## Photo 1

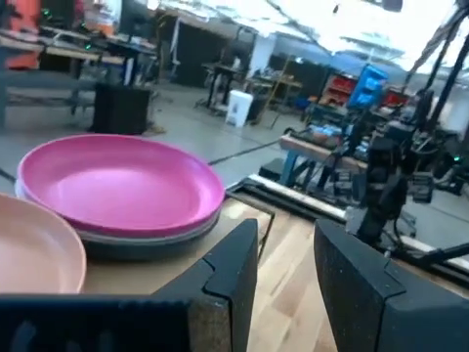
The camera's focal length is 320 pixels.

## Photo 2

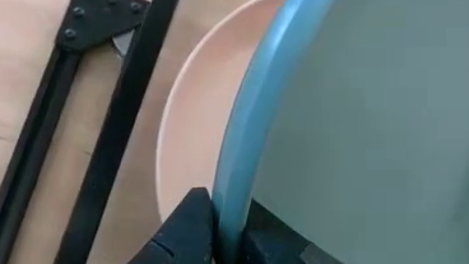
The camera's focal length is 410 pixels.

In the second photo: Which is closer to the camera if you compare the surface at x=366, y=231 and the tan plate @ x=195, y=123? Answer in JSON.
{"answer": "surface at x=366, y=231"}
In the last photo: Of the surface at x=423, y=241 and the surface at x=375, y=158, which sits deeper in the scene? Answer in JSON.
{"answer": "surface at x=423, y=241"}
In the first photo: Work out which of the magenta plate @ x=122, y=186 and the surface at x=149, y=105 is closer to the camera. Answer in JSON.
{"answer": "magenta plate @ x=122, y=186"}
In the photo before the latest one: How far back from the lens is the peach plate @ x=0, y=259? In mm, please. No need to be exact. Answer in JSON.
{"answer_mm": 247}
